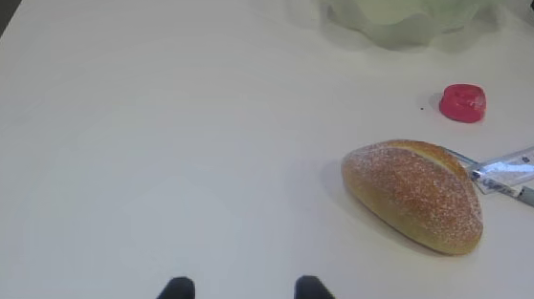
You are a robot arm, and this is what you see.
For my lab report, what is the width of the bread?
0.070 m
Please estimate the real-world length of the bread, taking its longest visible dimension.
0.107 m
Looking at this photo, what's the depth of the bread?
0.345 m
